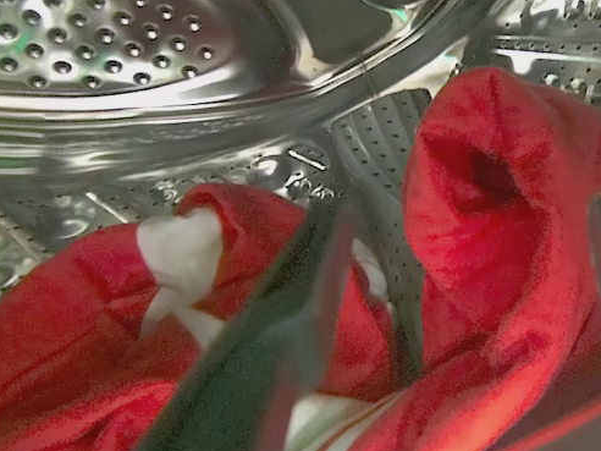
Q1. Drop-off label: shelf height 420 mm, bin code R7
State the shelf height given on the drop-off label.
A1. 420 mm

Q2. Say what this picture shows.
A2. Red and white fabric lies inside a shiny metal drum, with a dark gripper finger reaching in toward it.

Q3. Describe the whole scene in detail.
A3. The view is inside a shiny metal drum, like that of a washing machine, with perforated and bumpy surfaces. Bunched red fabric with some white parts fills the lower part of the view, and a folded red piece rises on the right. A blurry dark gripper finger extends up from the bottom across the middle.

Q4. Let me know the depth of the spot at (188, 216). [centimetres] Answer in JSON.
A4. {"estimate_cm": 29.3}

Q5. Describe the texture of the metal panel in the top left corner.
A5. Rows of small raised round bumps

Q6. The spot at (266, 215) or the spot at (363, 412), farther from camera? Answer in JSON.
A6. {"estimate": "spot at (266, 215)"}

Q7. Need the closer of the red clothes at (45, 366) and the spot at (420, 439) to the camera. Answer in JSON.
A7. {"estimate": "spot at (420, 439)"}

